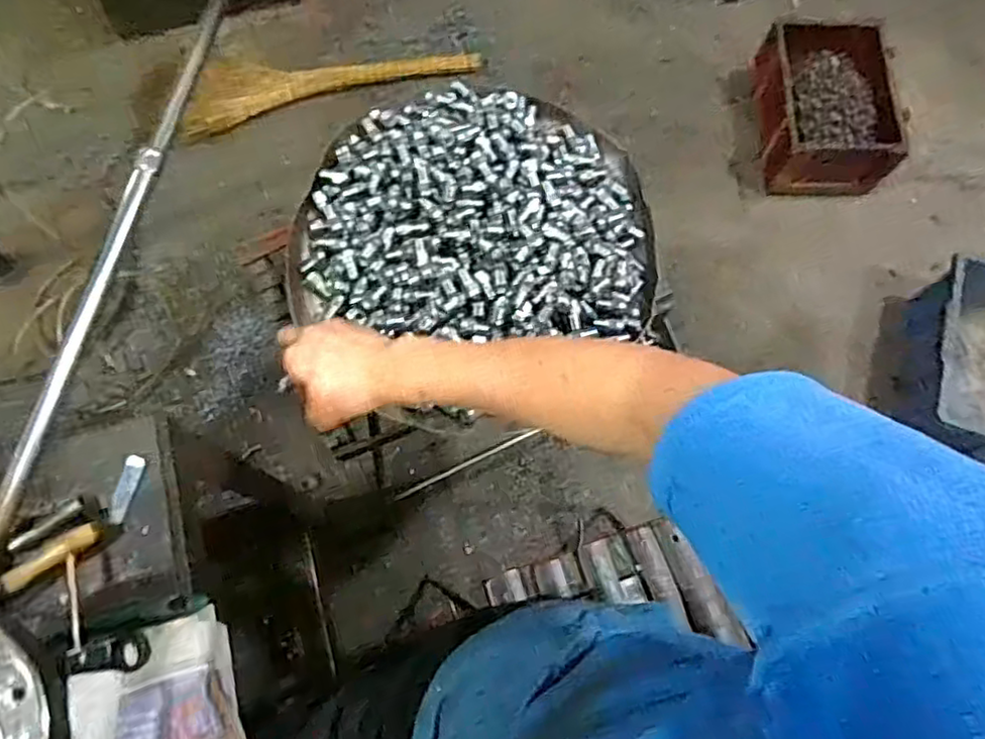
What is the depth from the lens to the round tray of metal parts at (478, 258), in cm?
69.0
